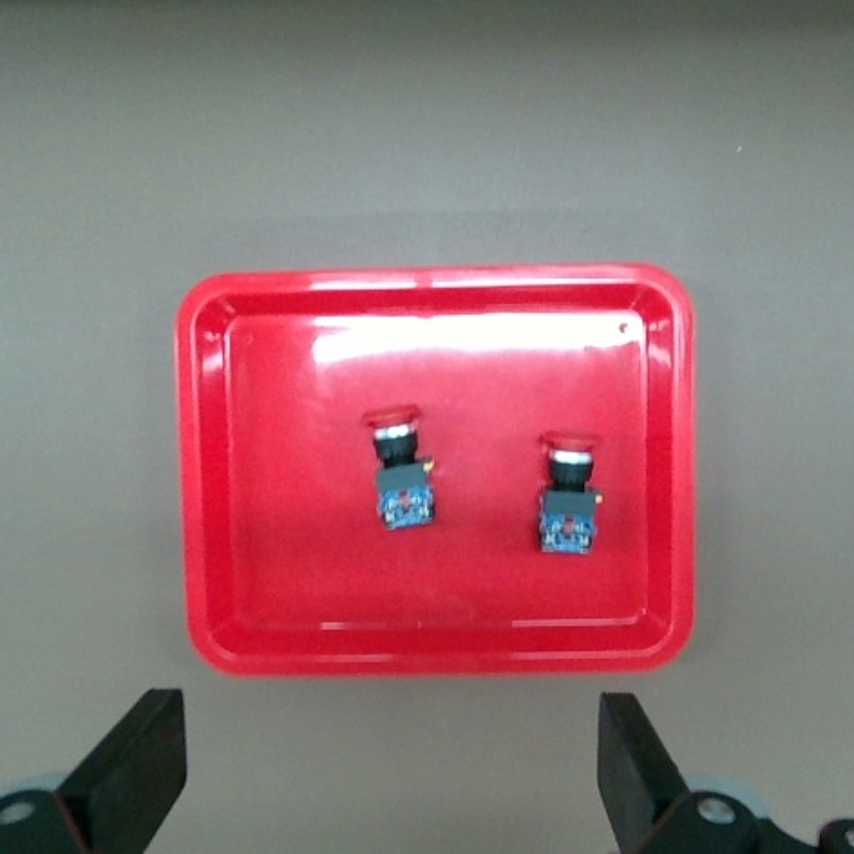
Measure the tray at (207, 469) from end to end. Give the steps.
Physical size ≈ 33.1 cm
Edge pixels: (181, 474), (693, 467)
Size in pixels = √((693 - 181)² + (474 - 467)²) = 512 px
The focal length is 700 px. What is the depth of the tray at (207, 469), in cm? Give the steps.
Depth = focal length · physical size / size in pixels = 700 · 33.1 / 512 = 45.3 cm
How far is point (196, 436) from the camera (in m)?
0.455
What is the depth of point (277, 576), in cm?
48.5
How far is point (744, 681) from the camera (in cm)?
48.4
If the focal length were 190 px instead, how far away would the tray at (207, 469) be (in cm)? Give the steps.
Depth = focal length · physical size / size in pixels = 190 · 33.1 / 512 = 12.3 cm
